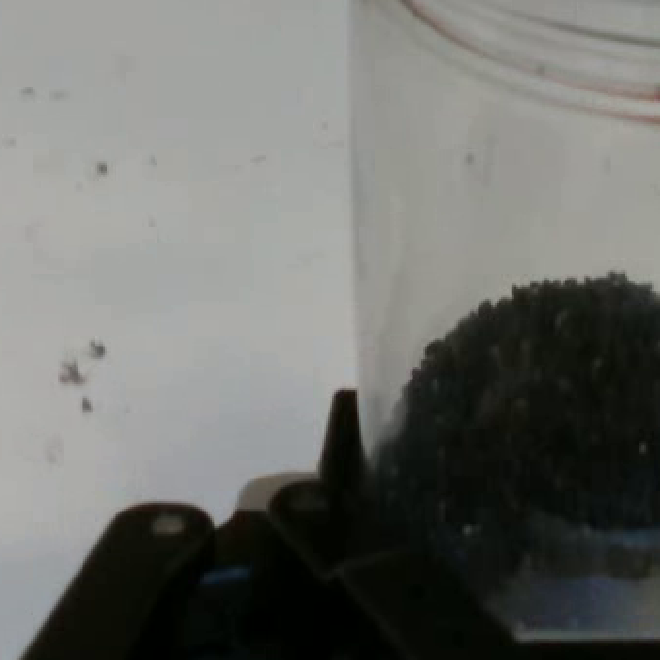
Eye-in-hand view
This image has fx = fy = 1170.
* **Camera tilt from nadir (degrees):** 45°
